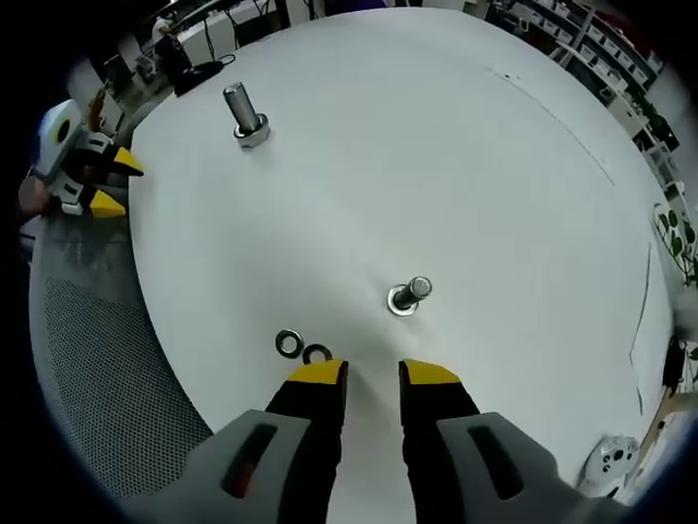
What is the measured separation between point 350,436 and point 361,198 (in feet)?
0.565

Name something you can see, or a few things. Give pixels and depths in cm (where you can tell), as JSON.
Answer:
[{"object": "white table", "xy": [436, 164], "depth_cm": 17.9}, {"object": "thin threaded stud", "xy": [410, 294]}]

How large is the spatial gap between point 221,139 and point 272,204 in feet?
0.423

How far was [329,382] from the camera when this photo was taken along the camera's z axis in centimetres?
7.4

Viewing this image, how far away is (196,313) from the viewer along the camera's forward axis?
14.5 centimetres

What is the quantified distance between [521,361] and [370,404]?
4.65 inches

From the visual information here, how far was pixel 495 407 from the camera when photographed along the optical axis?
0.124 meters

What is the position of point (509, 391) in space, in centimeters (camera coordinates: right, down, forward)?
(11.2, 9.9, 12.7)

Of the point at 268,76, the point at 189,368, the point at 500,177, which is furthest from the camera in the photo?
the point at 268,76

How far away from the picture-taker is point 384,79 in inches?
8.65

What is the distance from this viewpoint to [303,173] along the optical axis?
177mm

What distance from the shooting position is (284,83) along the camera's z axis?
22.4 cm

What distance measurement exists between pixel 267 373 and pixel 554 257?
253mm

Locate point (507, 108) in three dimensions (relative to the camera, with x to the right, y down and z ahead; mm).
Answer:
(195, -203, 211)

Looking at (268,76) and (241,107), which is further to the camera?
(268,76)

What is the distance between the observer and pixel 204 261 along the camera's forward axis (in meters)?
0.157

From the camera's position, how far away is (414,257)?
15.6 centimetres

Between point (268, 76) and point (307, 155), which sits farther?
point (268, 76)
